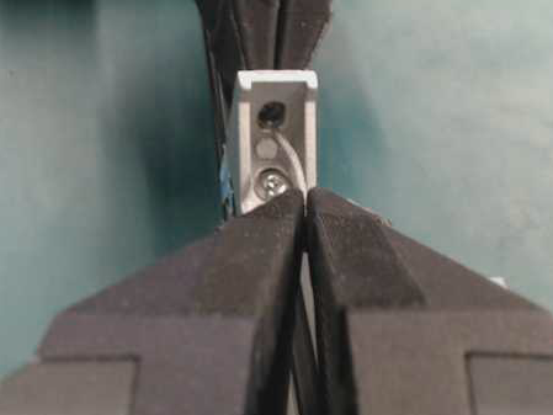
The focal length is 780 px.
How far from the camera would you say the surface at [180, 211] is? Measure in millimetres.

about 233 mm

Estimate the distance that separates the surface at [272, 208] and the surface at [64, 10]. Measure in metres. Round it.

about 0.19 m

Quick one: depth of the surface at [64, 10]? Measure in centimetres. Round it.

about 28 cm

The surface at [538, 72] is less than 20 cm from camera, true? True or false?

false

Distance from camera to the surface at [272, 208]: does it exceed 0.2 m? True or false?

false

